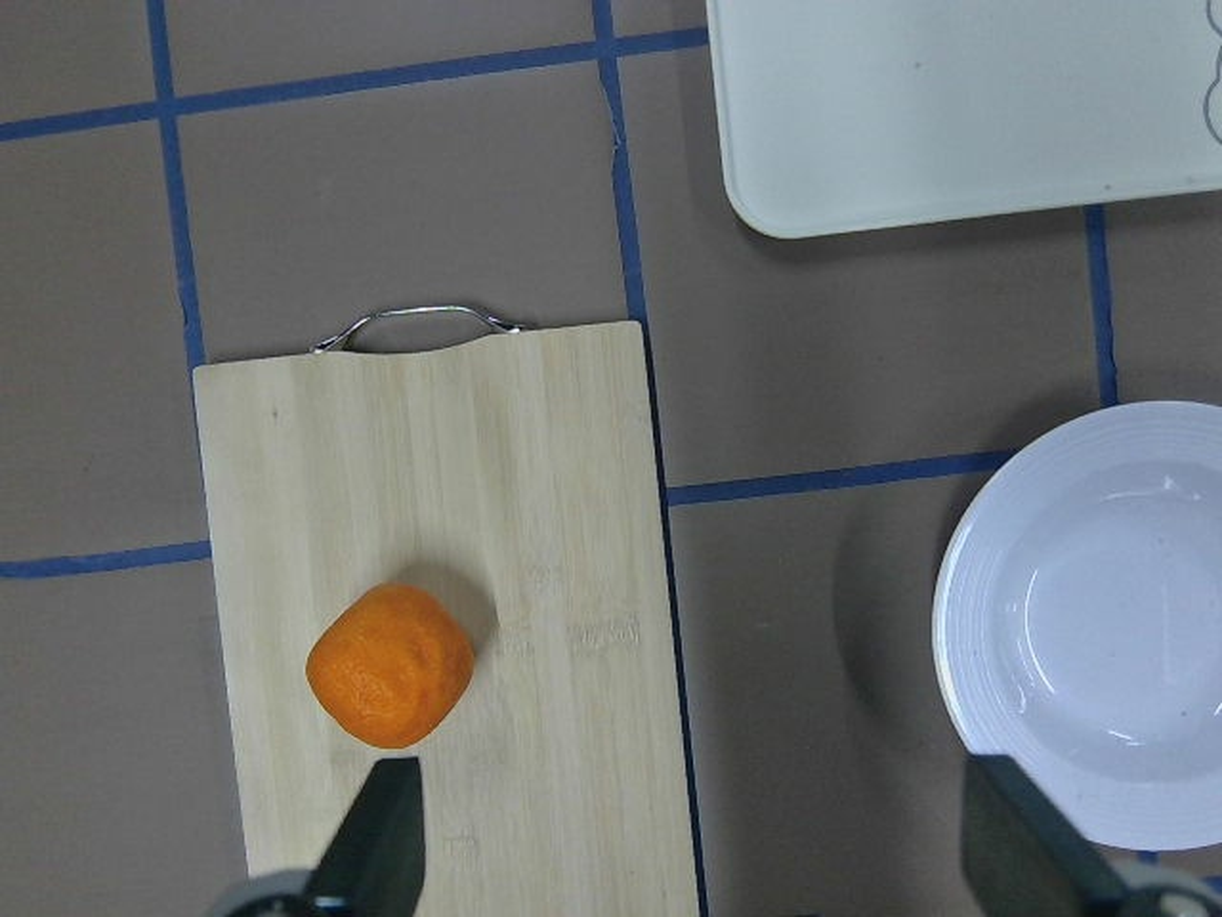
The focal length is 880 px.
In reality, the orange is 7 centimeters wide.
